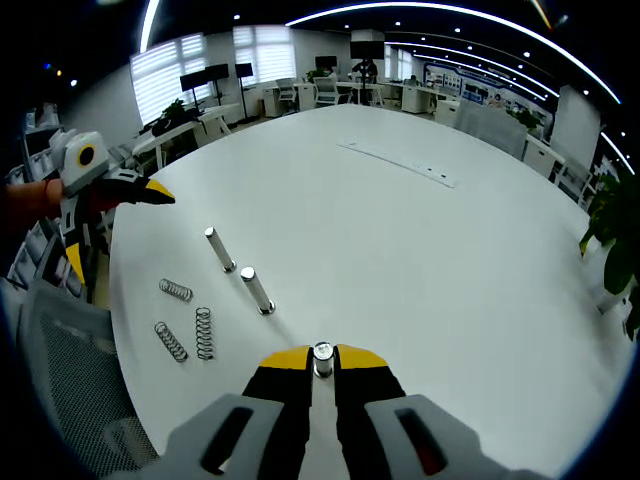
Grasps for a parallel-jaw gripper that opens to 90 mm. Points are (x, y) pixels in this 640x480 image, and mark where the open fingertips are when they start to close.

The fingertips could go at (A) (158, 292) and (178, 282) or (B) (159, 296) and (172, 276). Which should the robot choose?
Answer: B

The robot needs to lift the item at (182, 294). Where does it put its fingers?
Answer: [[163, 308], [185, 272]]

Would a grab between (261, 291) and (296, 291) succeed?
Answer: No

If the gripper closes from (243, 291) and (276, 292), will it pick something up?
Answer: Yes

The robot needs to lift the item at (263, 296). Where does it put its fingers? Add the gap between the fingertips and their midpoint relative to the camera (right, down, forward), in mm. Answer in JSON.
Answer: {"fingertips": [[242, 301], [274, 283]], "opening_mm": 34, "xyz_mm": [-58, 40, 177]}

